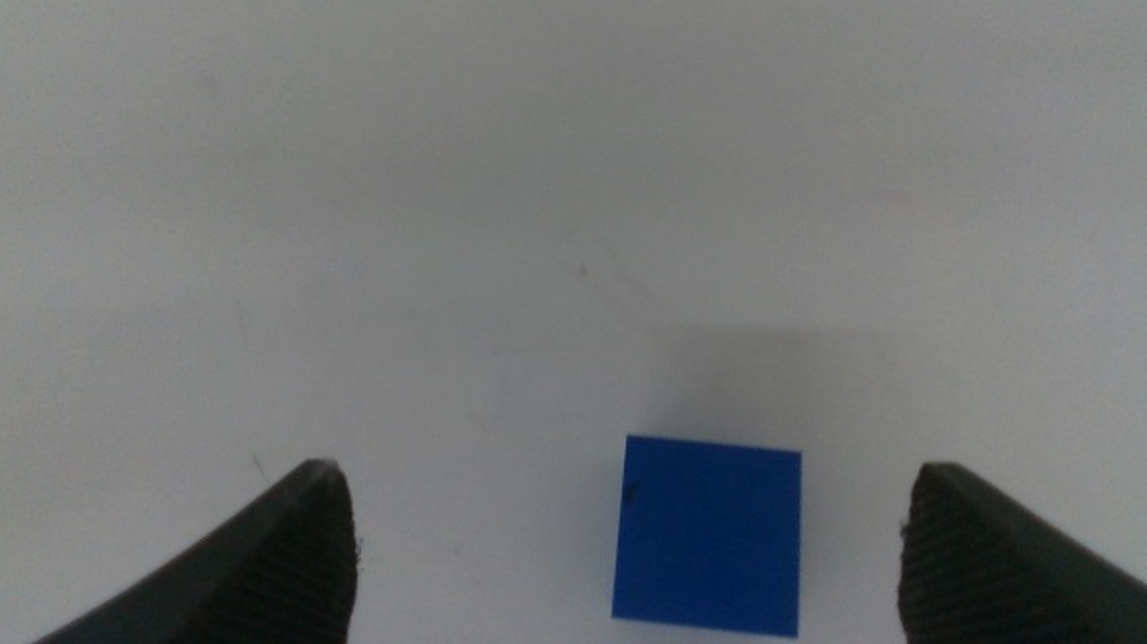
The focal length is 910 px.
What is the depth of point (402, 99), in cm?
36.5
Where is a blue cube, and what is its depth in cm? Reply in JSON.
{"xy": [709, 529], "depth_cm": 24.5}
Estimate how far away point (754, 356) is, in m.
0.316
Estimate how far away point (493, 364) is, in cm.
32.2
